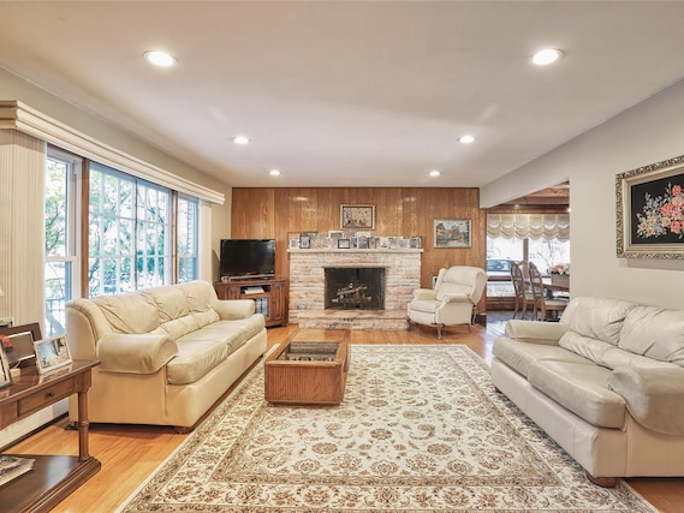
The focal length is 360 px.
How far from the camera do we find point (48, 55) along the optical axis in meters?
2.26

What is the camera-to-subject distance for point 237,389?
3.35 m

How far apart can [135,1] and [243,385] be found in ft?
9.73

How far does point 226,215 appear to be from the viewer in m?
6.59

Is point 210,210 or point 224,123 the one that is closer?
point 224,123

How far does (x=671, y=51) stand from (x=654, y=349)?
1.76 m

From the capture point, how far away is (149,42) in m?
2.05

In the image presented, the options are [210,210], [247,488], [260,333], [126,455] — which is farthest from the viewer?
[210,210]

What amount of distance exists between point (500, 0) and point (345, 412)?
2.76m

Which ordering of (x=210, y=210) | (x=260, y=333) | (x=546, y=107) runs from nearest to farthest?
(x=546, y=107), (x=260, y=333), (x=210, y=210)

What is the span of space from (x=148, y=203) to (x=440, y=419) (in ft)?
13.1

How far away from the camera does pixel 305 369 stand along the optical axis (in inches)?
113

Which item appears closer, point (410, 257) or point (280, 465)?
point (280, 465)

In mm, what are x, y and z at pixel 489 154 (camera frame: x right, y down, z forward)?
(1773, -1221, 4256)

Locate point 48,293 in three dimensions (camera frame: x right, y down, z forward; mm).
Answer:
(-2363, 301, 3030)

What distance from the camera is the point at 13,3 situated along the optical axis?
1783 millimetres

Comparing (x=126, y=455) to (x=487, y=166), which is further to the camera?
(x=487, y=166)

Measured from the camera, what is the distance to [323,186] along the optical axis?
21.6 feet

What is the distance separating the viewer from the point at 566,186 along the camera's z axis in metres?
5.98

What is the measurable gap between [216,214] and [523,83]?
5.02 m

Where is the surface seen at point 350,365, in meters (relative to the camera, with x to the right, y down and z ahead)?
(0.10, 1.19, 3.93)

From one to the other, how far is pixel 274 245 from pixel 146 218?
2400 mm

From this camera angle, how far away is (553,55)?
6.77 ft
